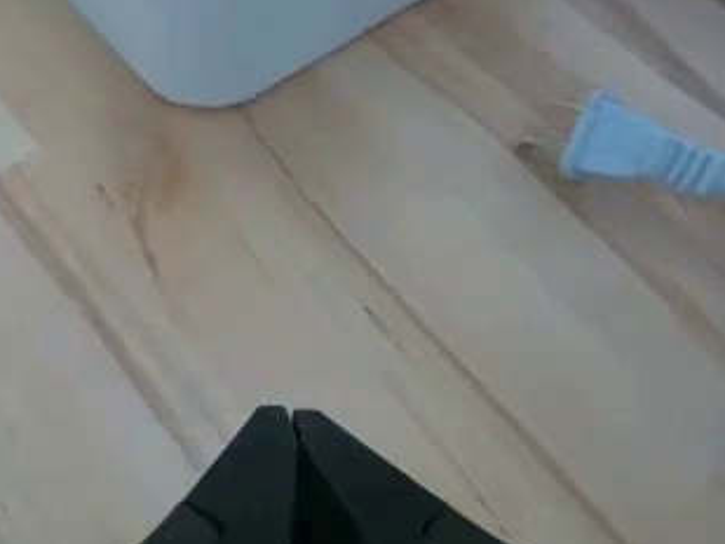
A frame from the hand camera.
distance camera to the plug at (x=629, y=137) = 0.226 m
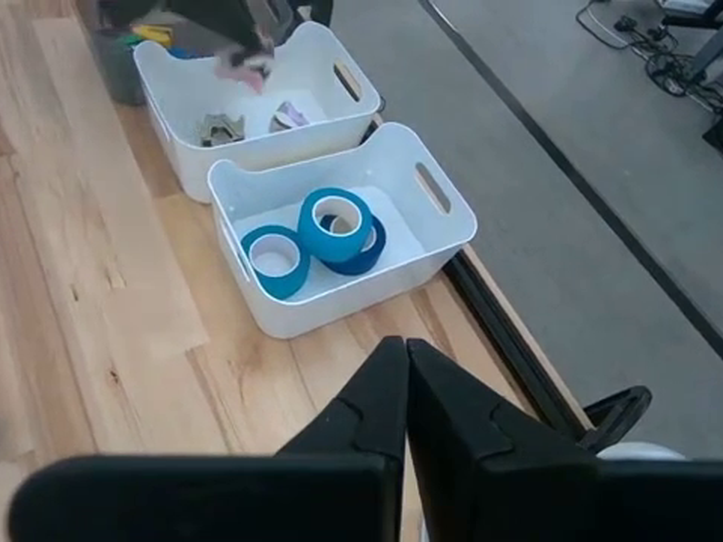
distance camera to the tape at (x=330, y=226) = 0.428 m
